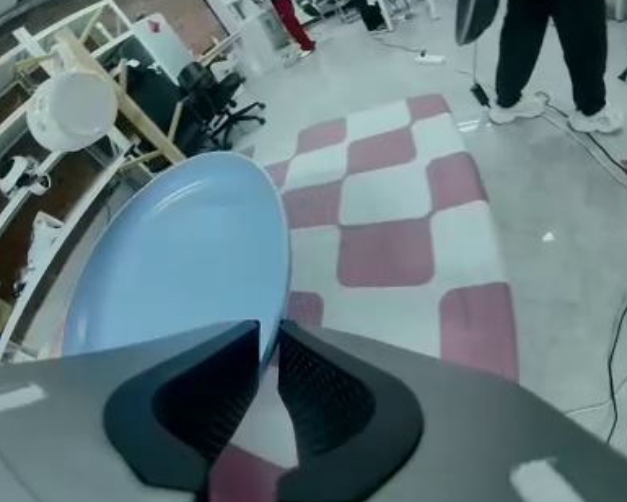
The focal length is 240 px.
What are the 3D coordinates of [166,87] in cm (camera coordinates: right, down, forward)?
(-121.6, -135.3, 152.7)

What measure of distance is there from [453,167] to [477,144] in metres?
1.07

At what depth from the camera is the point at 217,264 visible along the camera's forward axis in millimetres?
160

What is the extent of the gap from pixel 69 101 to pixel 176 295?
0.23m

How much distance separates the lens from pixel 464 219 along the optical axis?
0.19 m

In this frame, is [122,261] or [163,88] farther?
[163,88]

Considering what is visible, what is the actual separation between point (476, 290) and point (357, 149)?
0.688 ft

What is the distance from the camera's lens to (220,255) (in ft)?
0.53

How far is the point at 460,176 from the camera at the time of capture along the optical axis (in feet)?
0.70

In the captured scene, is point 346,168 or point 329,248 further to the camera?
point 346,168

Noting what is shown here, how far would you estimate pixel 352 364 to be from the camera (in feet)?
0.29

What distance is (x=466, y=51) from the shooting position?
1.32 metres

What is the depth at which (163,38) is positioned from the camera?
1692 millimetres

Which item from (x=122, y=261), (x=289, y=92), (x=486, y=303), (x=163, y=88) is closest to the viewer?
(x=486, y=303)

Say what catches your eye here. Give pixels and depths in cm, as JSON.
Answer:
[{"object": "blue plate", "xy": [183, 258], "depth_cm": 17.4}]

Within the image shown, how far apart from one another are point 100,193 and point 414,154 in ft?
9.10

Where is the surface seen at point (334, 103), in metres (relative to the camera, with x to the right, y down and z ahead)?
(0.193, -1.114, 1.670)

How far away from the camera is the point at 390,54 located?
1731 mm
